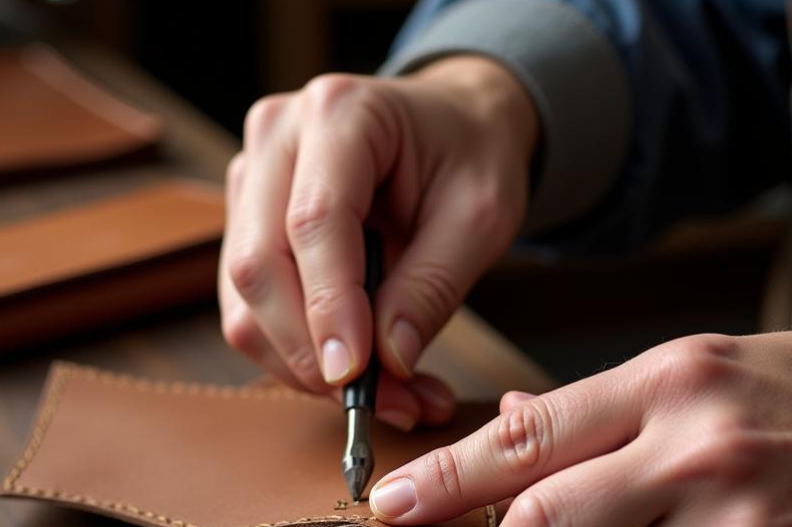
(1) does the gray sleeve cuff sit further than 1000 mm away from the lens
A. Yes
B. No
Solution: B
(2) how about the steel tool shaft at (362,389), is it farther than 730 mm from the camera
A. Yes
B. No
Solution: B
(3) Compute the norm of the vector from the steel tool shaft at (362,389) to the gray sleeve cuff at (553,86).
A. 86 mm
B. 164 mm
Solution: B
